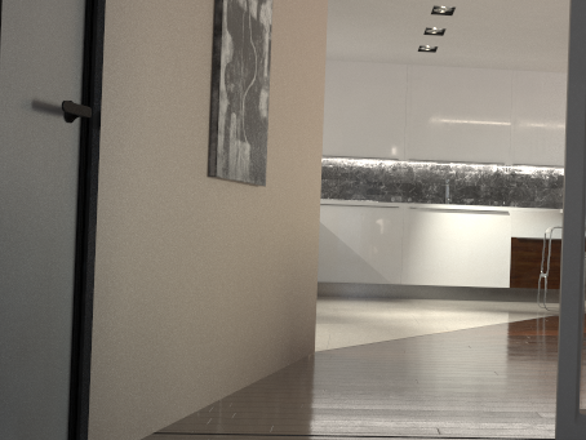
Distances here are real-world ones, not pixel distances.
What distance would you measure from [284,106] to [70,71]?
2.33m

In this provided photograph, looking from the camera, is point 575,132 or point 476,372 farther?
point 476,372

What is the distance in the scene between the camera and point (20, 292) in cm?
294

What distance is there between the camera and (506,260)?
38.5 feet

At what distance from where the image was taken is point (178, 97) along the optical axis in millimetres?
3920

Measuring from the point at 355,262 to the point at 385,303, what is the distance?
103 centimetres

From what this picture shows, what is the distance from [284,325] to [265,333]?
0.39 metres

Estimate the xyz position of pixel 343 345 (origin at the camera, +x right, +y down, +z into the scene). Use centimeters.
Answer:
(30, 74, 678)

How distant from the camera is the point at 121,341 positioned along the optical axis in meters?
3.49

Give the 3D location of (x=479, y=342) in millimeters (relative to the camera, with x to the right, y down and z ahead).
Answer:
(1177, 781, 7134)

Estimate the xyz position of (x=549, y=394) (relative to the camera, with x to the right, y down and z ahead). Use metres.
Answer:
(1.10, 0.76, 4.81)

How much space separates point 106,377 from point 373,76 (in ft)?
30.0

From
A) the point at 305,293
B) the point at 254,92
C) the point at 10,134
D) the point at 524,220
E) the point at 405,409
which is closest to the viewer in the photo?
the point at 10,134

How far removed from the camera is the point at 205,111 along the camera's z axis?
4225mm

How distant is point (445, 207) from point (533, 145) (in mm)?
1250

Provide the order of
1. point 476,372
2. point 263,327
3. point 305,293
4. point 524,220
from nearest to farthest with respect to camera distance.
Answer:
point 263,327 < point 476,372 < point 305,293 < point 524,220

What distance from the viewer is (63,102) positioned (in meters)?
3.01

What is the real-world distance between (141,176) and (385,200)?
9.01 metres

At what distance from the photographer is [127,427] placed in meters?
3.56

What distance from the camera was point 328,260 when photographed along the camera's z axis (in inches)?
466

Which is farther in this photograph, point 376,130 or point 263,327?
point 376,130

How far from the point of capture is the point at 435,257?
38.6 feet

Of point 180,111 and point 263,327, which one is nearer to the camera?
point 180,111
